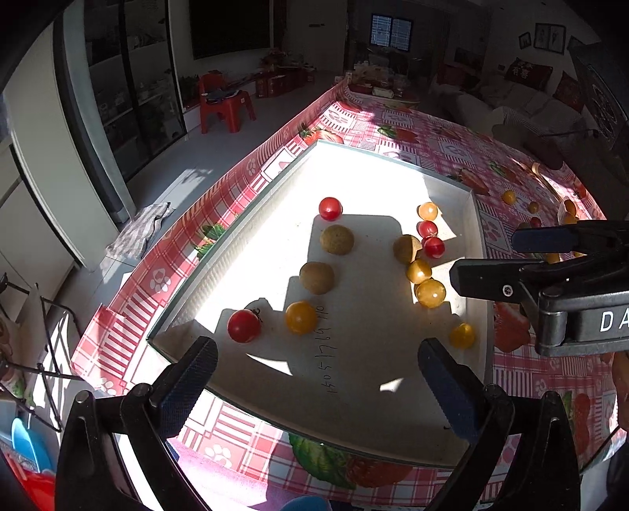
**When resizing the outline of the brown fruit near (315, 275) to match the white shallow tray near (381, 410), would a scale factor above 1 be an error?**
No

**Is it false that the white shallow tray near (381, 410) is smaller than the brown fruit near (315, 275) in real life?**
Yes

